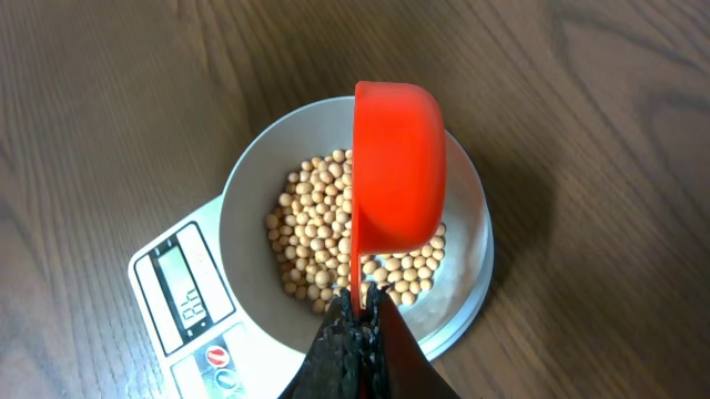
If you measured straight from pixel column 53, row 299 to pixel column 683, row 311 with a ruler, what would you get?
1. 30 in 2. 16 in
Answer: 2
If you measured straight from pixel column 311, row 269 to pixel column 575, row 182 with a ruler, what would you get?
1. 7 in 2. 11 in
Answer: 1
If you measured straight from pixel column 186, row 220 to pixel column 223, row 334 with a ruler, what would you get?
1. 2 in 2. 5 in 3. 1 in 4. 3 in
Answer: 4
